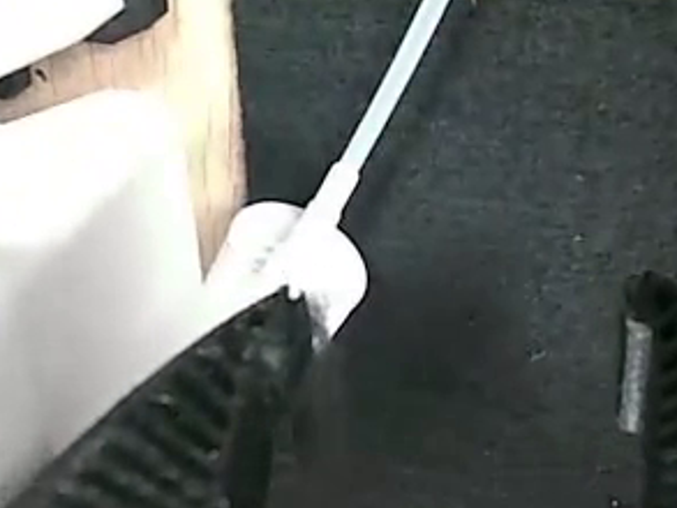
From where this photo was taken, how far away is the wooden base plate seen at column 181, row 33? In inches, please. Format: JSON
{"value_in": 6.3}
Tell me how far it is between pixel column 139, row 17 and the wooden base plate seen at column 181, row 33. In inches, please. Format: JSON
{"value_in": 0.3}
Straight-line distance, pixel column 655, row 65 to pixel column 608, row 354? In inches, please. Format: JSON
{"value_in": 2.0}
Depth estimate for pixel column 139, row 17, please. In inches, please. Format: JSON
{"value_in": 6.2}
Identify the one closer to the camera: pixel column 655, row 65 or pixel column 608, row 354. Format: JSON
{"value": "pixel column 655, row 65"}
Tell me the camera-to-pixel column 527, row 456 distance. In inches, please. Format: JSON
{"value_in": 7.3}
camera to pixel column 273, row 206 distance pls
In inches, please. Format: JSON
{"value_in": 6.7}
